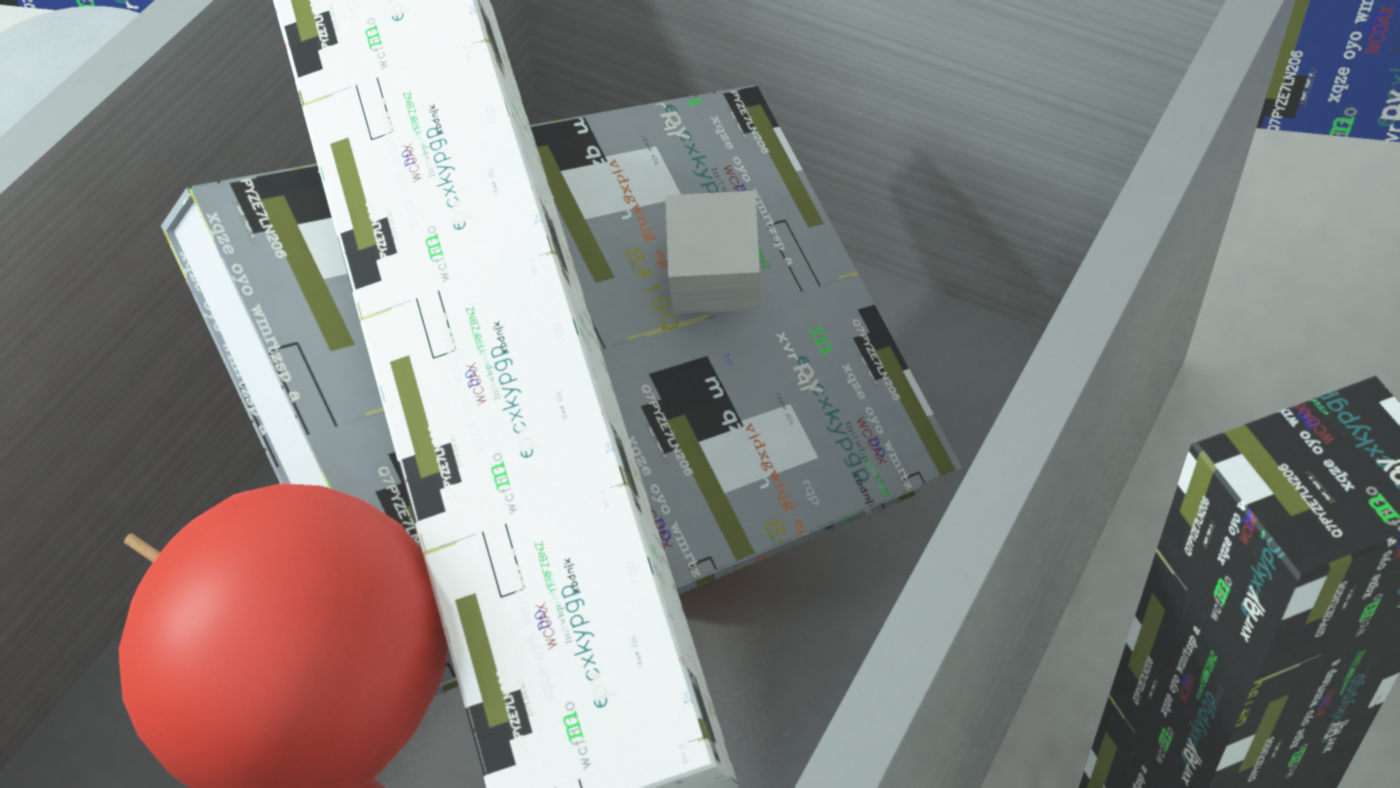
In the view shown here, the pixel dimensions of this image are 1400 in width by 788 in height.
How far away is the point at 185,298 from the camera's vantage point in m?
0.534

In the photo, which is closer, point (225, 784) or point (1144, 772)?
point (225, 784)

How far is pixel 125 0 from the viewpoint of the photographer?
3.512 feet

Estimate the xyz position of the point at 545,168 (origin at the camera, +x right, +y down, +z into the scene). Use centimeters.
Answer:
(-4.1, -6.0, 50.3)

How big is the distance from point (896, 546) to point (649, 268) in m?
0.136

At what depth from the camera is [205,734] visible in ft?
1.185

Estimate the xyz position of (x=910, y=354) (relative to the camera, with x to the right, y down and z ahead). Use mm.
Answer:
(71, -13, 640)

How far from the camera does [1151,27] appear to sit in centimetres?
54.1

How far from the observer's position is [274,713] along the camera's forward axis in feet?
1.177

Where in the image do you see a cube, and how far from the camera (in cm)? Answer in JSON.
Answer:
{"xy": [713, 252], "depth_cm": 48.6}

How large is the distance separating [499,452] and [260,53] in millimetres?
188

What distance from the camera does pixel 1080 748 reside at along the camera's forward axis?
1.794ft

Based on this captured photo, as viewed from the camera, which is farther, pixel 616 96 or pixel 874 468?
pixel 616 96

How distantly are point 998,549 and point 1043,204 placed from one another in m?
0.248

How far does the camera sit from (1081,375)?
414 millimetres

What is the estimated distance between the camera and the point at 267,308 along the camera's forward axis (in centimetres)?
43.7

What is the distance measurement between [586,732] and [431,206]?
119 millimetres
